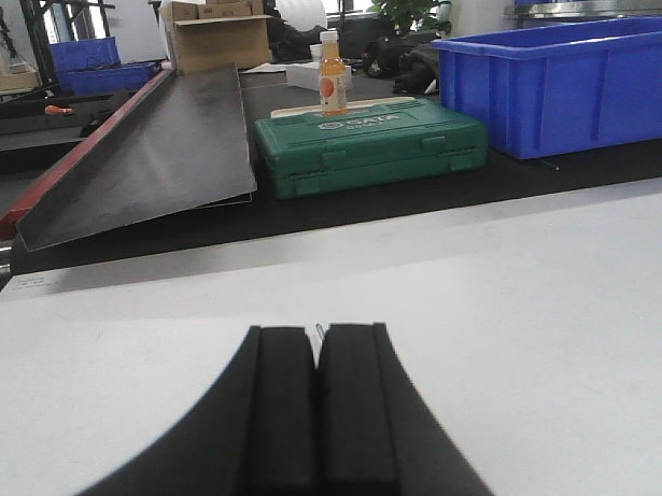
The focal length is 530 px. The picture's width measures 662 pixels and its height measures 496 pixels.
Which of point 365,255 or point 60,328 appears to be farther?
point 365,255

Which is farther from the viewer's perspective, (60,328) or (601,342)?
(60,328)

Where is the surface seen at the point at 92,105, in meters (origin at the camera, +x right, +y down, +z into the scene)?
(-0.961, -0.573, 2.107)

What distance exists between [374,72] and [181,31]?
1.045 metres

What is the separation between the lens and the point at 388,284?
1.998 ft

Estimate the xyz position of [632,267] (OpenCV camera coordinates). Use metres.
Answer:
(0.330, 0.021, 0.598)

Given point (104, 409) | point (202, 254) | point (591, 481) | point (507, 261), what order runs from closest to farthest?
point (591, 481)
point (104, 409)
point (507, 261)
point (202, 254)

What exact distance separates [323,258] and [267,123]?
13.95 inches

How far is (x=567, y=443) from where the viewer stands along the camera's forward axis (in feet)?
1.259

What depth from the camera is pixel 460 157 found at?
818mm

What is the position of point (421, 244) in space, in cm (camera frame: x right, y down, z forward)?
(11.8, -0.4, 69.8)

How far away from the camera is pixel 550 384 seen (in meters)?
0.439

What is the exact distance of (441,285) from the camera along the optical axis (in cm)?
59.9

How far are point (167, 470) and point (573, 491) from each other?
1.145 ft

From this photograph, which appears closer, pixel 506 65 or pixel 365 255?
pixel 365 255

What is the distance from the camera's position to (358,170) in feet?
2.597

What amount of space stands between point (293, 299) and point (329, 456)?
0.520 meters

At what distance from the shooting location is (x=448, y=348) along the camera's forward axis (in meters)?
0.493

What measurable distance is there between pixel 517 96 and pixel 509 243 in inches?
10.64

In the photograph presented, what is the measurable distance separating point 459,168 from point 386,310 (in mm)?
351

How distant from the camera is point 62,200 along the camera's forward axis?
0.797 meters

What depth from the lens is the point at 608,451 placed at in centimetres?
37.5

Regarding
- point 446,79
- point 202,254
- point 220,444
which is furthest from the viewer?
point 446,79
